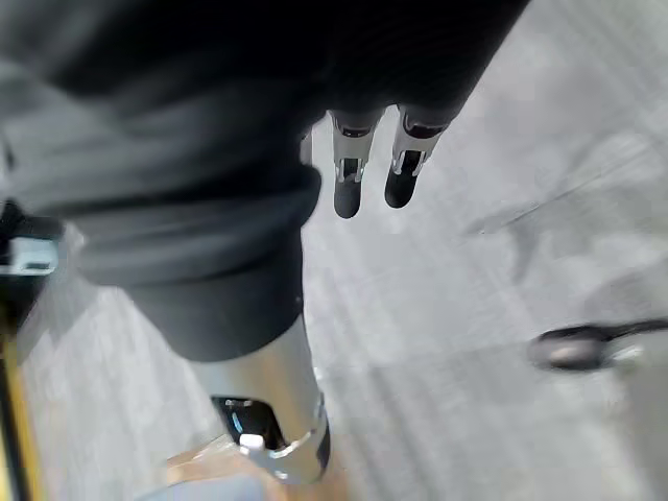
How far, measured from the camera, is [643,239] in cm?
39.9

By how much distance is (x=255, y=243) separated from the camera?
0.061 meters

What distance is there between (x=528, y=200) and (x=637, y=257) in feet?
0.482

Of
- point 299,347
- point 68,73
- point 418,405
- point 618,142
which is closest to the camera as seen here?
point 68,73

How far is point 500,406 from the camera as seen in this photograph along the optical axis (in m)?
0.485

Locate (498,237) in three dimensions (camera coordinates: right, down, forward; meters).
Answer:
(0.267, -0.036, 0.491)

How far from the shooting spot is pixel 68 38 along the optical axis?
35mm

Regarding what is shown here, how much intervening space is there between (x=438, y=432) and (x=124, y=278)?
598 mm

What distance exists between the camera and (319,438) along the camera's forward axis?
113mm

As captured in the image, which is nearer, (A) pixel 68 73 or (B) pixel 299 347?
(A) pixel 68 73

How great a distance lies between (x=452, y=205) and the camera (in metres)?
0.528

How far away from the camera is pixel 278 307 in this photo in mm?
74

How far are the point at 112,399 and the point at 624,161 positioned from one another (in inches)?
66.52

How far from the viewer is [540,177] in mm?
463

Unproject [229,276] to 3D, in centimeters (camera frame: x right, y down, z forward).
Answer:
(-2.0, 0.3, 6.4)

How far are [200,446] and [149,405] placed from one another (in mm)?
316

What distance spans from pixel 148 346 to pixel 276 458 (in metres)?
1.225

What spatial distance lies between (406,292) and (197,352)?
0.524m

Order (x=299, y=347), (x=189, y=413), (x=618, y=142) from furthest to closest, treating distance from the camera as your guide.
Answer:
1. (x=189, y=413)
2. (x=618, y=142)
3. (x=299, y=347)

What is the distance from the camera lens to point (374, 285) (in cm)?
60.5

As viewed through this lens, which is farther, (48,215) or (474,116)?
(474,116)

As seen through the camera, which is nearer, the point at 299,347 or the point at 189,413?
the point at 299,347

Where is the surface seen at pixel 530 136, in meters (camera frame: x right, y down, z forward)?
(0.304, -0.185, 0.470)
